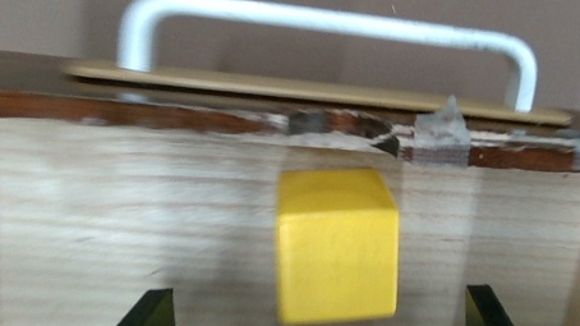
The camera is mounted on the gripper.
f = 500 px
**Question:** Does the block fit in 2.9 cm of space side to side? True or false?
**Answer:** False

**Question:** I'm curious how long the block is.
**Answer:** 6.7 cm

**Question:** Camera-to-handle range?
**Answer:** 19.6 cm

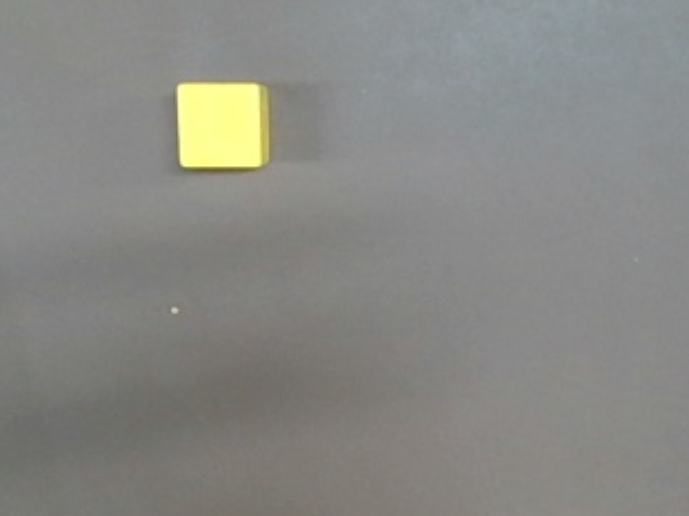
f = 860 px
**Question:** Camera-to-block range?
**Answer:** 50.9 cm

